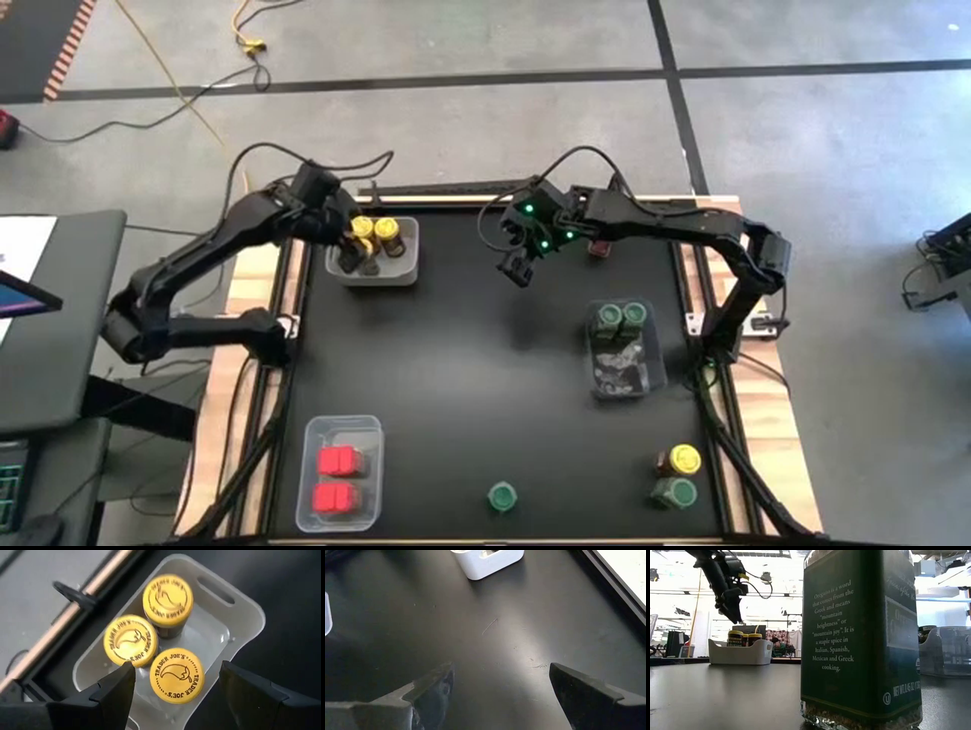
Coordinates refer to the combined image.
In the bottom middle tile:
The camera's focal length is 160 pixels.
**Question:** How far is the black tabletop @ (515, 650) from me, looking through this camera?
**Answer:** approx. 270 mm

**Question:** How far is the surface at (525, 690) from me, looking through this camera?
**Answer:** approx. 250 mm

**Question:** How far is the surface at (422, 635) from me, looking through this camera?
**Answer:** approx. 309 mm

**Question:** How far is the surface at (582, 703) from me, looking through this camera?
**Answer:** approx. 76 mm

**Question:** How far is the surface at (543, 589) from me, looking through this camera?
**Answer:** approx. 292 mm

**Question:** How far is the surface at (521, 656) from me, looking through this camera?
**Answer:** approx. 265 mm

